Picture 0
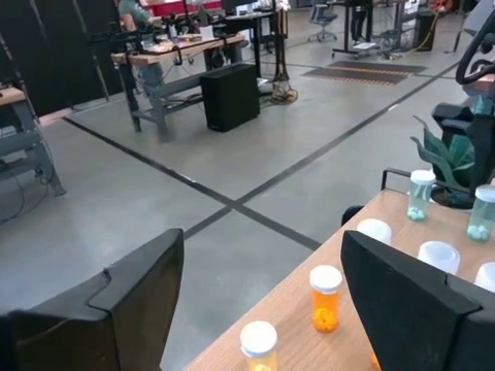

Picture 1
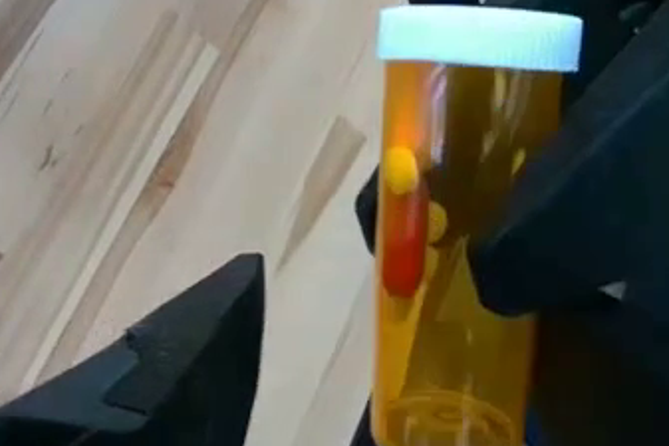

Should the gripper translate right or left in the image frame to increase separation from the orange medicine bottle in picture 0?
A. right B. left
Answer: B
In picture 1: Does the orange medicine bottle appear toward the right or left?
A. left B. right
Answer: B
